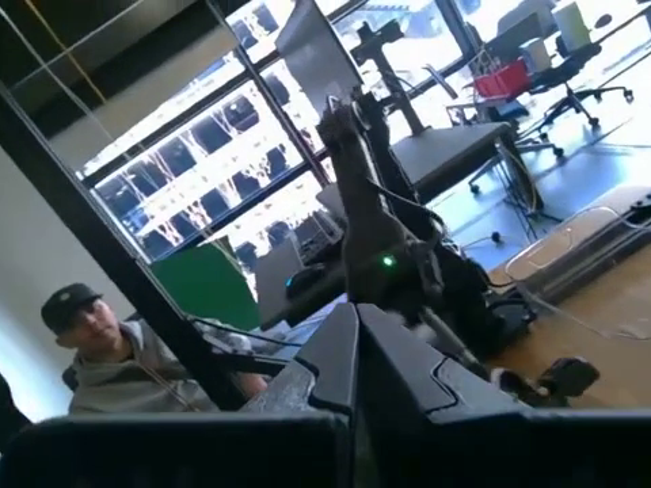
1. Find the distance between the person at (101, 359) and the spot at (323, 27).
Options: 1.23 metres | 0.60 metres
1.23 metres
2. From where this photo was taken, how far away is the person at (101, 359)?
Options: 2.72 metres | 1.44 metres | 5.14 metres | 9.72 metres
1.44 metres
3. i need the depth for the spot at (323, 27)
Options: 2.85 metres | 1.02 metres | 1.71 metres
1.02 metres
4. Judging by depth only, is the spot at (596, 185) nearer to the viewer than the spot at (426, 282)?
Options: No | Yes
No
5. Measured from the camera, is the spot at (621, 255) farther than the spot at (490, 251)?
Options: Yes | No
No
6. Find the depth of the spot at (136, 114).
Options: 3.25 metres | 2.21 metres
3.25 metres
